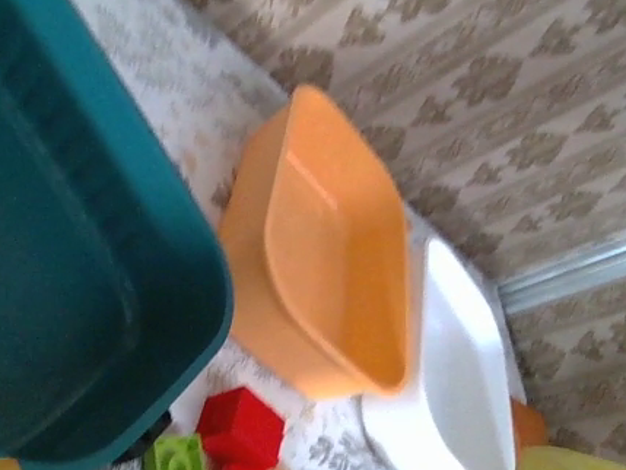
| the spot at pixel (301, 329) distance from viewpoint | 0.328 metres |
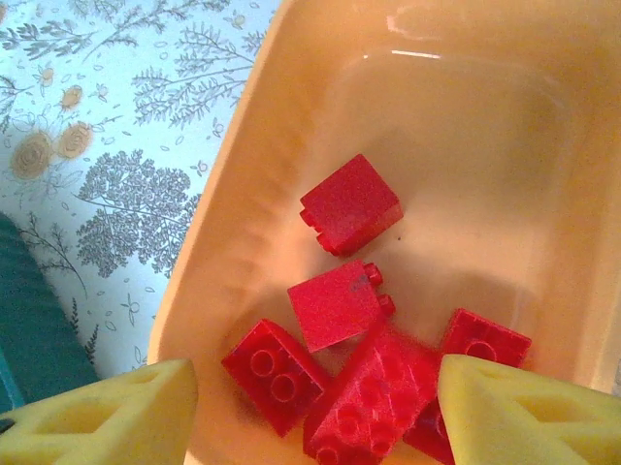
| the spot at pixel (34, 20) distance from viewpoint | 0.325 metres |
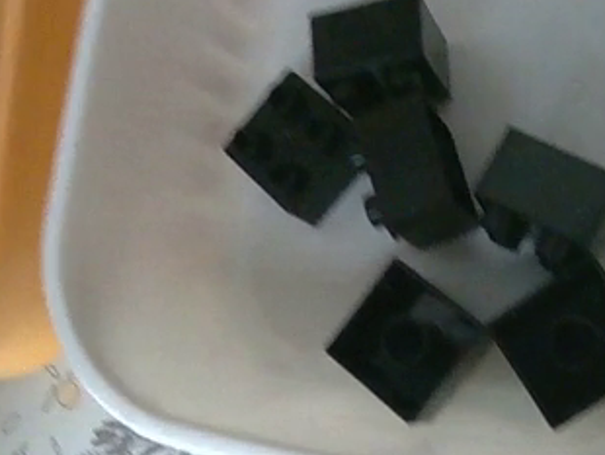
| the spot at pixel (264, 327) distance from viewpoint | 0.236 metres |
